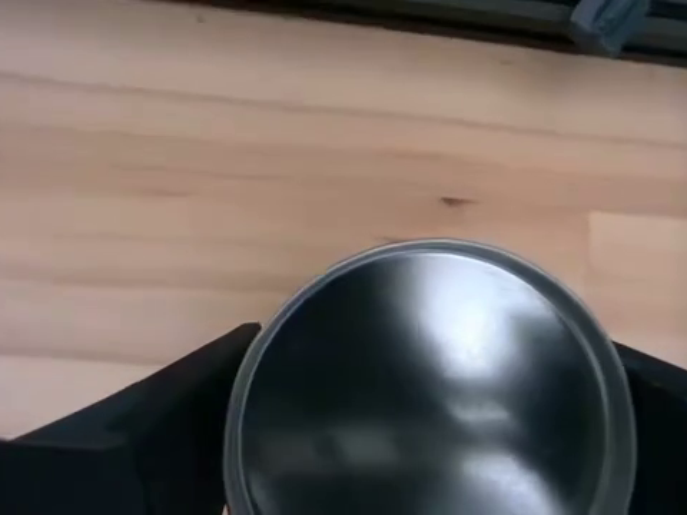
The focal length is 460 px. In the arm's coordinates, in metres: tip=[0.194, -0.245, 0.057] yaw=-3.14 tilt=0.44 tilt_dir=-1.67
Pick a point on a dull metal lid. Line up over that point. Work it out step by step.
Dull metal lid: pixel (431, 375)
Spot straight below the gripper: (413, 339)
Gap right in the picture ~ 0.000 m
Gap up in the picture ~ -0.004 m
Picture right, in the arm's axes = (cos(yaw), sin(yaw)) = (cos(-3.14), sin(-3.14)) = (-1.000, -0.002)
Picture up, in the arm's axes = (-sin(yaw), cos(yaw)) = (0.002, -1.000)
Move = gap right * picture right + gap up * picture up = 0.000 * (-1.000, -0.002) + (-0.004) * (0.002, -1.000) = (0.000, 0.004) m
New position = tip + move = (0.194, -0.245) + (0.000, 0.004) = (0.194, -0.241) m
Distance to move = sqrt(0.000**2 + 0.004**2) = 0.004 m
Lined up before moving (within 0.02 m)? 0.004 < 0.02, so yes
